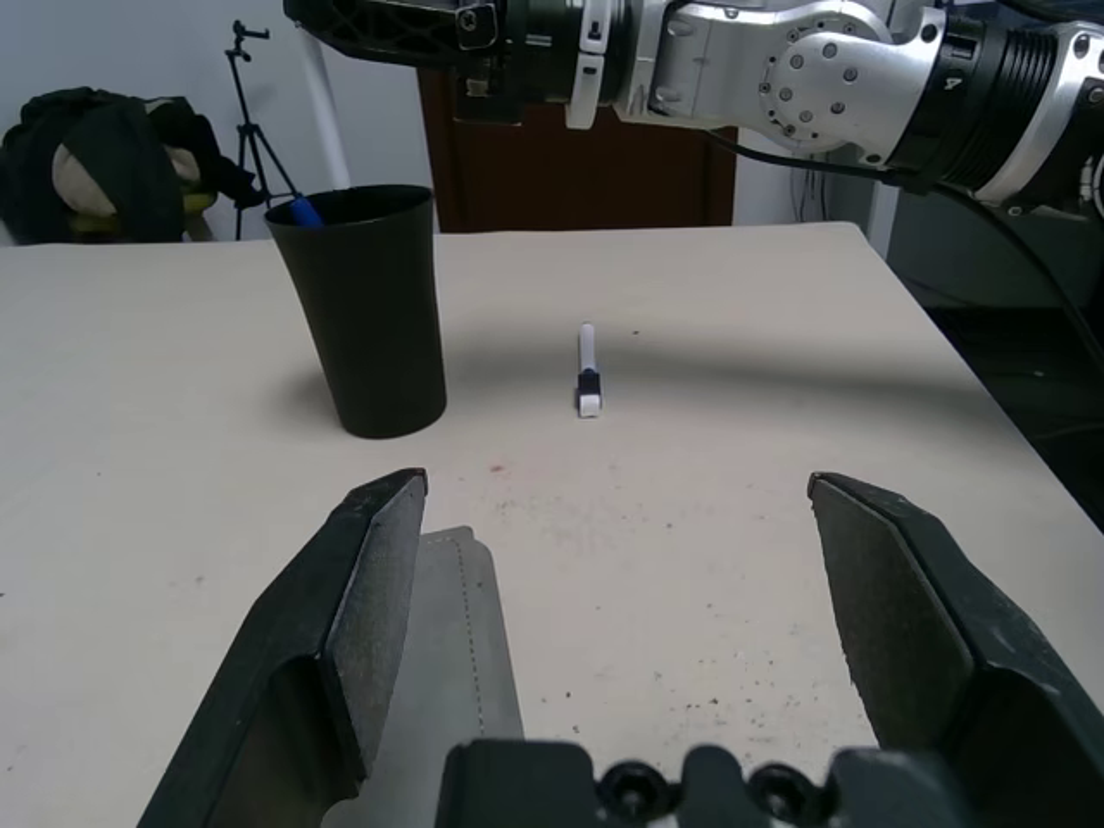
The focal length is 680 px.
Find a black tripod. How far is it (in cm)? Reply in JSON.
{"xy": [250, 130], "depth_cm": 207.9}
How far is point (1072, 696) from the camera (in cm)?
6.8
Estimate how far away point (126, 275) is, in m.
0.654
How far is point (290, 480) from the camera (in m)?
0.327
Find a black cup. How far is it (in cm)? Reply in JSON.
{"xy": [363, 268], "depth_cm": 29.9}
